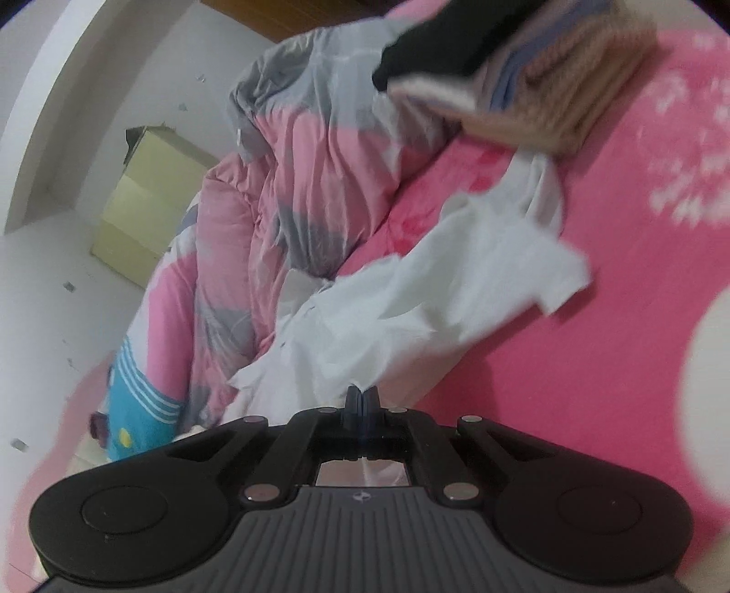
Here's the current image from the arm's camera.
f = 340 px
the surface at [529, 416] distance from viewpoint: 17.0cm
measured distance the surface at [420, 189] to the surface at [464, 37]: 30.0cm
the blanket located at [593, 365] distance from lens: 15.2cm
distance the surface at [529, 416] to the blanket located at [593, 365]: 4.6cm
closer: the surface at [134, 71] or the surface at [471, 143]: the surface at [471, 143]
